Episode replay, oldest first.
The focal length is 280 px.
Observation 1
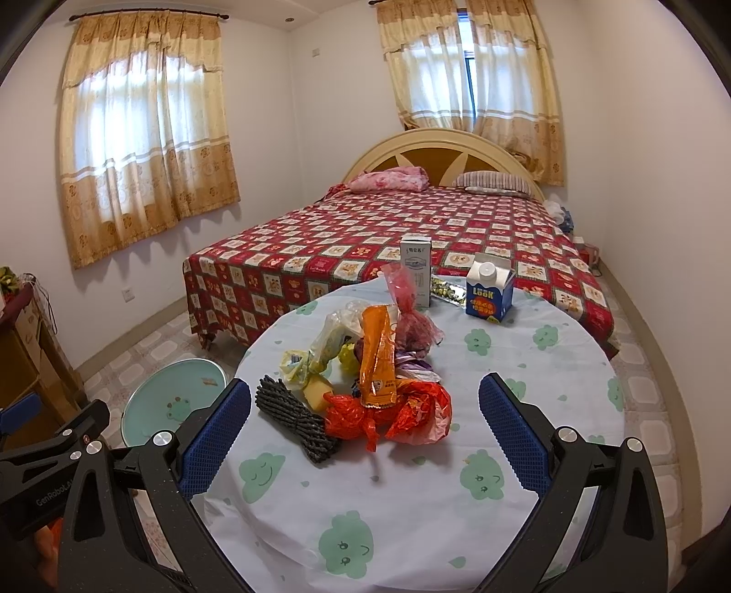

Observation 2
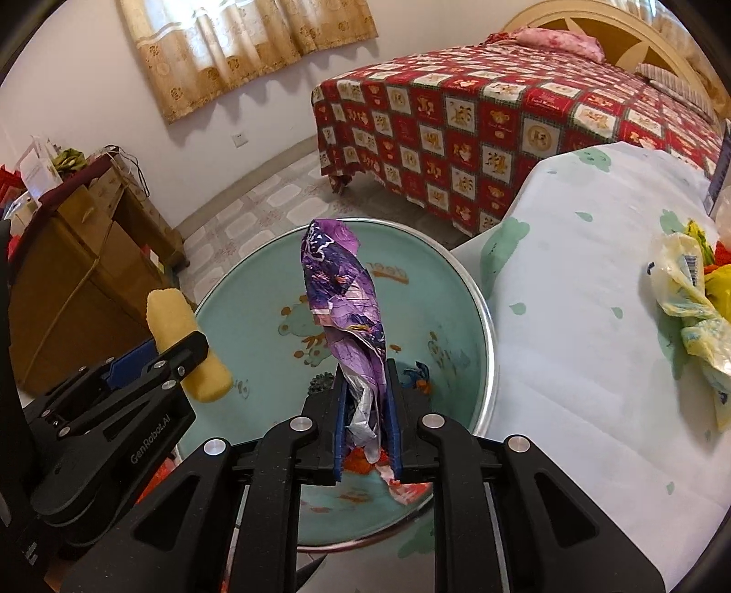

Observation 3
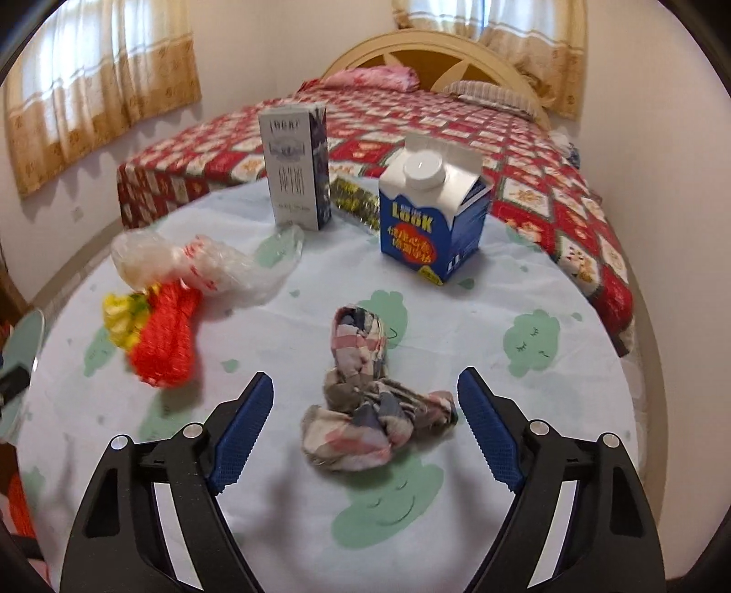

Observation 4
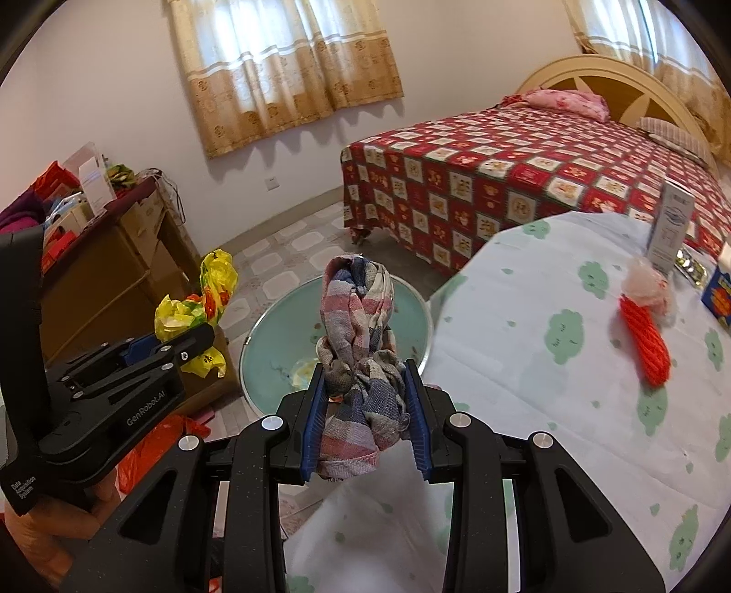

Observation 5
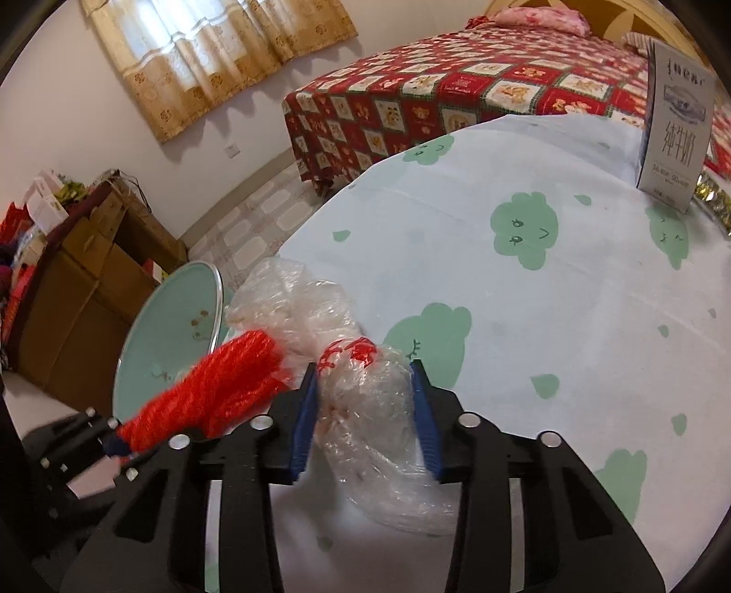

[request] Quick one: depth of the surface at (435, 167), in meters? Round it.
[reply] 0.2 metres
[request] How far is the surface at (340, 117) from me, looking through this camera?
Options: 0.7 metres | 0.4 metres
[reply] 0.7 metres
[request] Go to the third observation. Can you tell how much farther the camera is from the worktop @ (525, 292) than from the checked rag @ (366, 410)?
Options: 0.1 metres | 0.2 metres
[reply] 0.1 metres
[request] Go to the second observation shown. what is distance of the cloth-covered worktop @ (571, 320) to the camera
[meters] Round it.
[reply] 0.1 metres
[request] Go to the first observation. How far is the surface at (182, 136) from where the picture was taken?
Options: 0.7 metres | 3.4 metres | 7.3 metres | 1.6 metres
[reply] 1.6 metres
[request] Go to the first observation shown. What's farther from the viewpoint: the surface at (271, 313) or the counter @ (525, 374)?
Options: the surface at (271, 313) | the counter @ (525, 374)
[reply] the surface at (271, 313)
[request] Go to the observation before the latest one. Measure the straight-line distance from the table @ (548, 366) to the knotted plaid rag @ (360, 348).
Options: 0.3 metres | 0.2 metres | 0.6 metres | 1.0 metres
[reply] 0.2 metres
